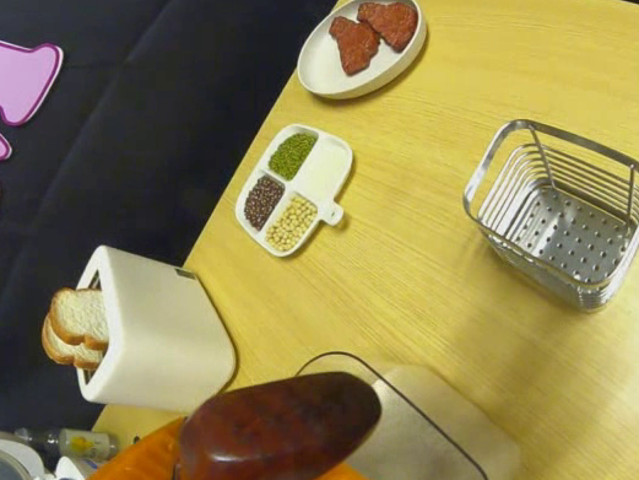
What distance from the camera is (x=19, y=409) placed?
55.7 cm

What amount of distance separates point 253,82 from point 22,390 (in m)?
0.820

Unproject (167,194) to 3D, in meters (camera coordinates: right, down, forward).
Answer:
(-0.257, -0.090, 0.635)

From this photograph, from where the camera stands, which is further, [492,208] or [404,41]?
[404,41]

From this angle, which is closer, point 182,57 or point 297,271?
point 297,271

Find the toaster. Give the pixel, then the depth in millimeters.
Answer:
[153, 350], 358 millimeters

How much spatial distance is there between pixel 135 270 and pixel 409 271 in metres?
0.323

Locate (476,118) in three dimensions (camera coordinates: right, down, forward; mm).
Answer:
(156, -127, 338)

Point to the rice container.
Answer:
[436, 440]

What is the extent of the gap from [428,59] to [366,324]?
12.96 inches

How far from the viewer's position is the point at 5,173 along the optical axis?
0.455 m

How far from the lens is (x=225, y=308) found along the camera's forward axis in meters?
0.502

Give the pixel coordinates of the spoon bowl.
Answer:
[276, 440]

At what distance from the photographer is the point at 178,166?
2.067 ft

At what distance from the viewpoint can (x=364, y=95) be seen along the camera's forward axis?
45.0 cm

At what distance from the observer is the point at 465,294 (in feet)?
0.984

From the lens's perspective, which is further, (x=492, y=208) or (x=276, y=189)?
(x=276, y=189)

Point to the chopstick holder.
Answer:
(566, 211)

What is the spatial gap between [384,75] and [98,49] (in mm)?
439

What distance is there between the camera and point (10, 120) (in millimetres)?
433

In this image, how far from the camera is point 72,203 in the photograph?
0.539m
